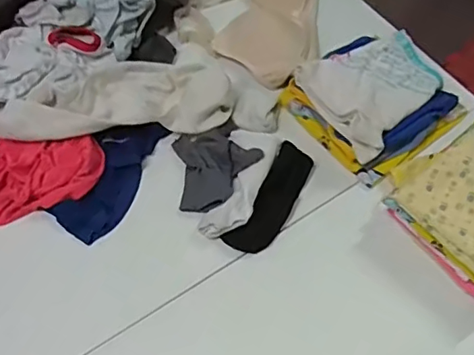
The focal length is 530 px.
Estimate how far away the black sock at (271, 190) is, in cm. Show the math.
Opposite edges: (304, 152), (239, 250)
Real size ≈ 14.4 cm
Size in the image = √((304 - 239)² + (250 - 152)²) = 118 px
Distance from the camera = focal length · real size / size in the image = 530 · 14.4 / 118 = 64.7 cm
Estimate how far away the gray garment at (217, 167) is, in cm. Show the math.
Opposite edges: (175, 152), (263, 152)
Real size ≈ 11.0 cm
Size in the image = 263 - 175 = 88 px
Distance from the camera = focal length · real size / size in the image = 530 · 11.0 / 88 = 66.2 cm
